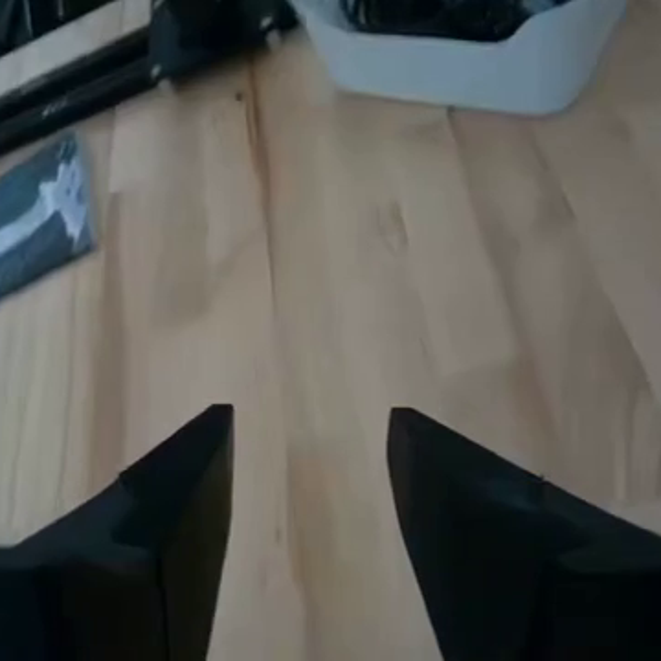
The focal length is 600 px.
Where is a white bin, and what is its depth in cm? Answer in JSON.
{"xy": [522, 76], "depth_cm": 35.8}
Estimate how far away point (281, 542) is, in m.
0.32
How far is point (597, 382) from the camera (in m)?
0.29
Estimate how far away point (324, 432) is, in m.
0.34
